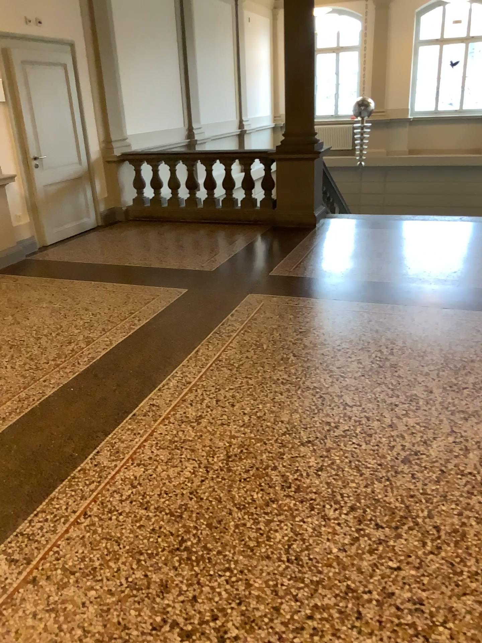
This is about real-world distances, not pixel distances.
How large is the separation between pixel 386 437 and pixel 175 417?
1.04 meters

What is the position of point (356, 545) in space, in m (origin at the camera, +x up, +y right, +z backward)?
(-0.82, 0.41, -1.89)

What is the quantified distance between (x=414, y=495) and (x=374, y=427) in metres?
0.48

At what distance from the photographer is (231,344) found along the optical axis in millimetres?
3471

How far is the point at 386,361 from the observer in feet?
10.4

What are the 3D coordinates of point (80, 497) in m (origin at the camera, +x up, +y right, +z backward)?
(-0.75, -0.65, -2.18)

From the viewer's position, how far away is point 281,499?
2115mm

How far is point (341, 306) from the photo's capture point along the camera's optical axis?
400 cm

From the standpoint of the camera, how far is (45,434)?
8.59 ft

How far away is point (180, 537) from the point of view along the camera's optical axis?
6.40 ft

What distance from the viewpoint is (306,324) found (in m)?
3.73

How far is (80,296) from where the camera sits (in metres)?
4.51

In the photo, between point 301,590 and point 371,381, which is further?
point 371,381

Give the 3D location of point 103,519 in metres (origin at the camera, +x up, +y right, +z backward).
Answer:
(-0.79, -0.53, -2.05)

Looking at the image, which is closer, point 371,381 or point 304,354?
point 371,381

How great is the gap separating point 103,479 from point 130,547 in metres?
0.43

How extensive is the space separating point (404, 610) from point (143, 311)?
2910mm

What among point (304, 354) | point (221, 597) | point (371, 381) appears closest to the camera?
point (221, 597)

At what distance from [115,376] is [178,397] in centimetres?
47

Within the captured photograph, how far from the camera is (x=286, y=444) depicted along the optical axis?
2455 millimetres

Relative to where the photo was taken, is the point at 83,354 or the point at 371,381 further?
the point at 83,354

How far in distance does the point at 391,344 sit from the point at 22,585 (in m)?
2.44

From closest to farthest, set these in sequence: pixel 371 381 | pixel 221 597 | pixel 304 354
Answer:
pixel 221 597 → pixel 371 381 → pixel 304 354
